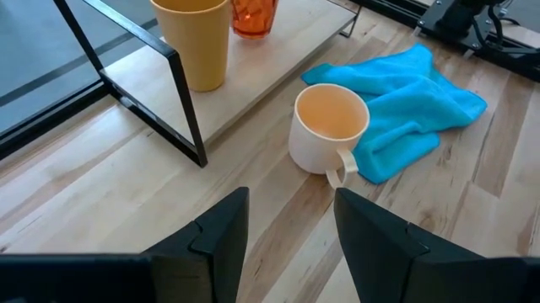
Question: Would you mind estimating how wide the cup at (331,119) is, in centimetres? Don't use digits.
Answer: eight centimetres

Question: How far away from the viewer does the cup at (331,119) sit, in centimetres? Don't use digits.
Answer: thirty-seven centimetres

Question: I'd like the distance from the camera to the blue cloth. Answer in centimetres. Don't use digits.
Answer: forty-one centimetres

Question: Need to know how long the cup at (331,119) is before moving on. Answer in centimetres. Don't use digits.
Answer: eleven centimetres

